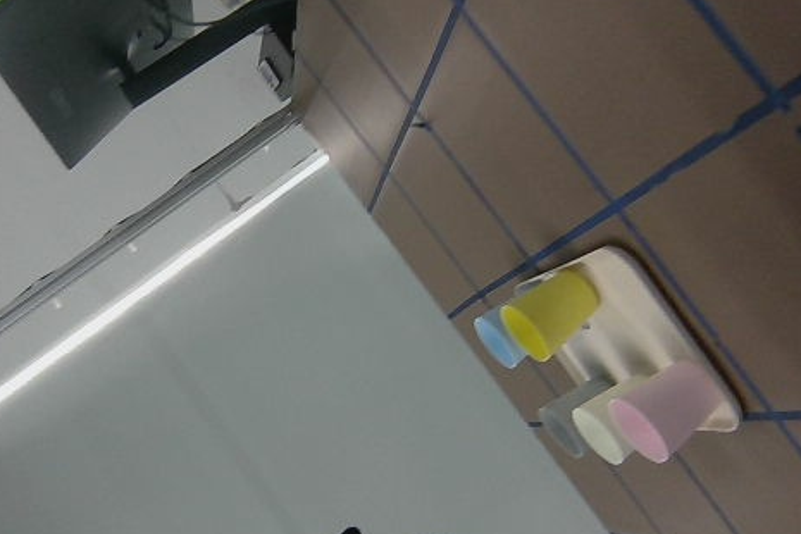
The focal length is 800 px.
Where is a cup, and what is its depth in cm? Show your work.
Location: (660, 414)
Opposite edges: (627, 440), (707, 370)
Size in pixels = √((707 − 627)² + (440 − 370)²) = 106 px
True size ≈ 10.4 cm
Depth = focal length × true size / size in pixels = 800 × 10.4 / 106 = 78.5 cm
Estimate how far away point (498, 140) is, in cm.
85.0
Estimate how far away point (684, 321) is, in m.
0.759
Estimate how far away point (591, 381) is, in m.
1.003
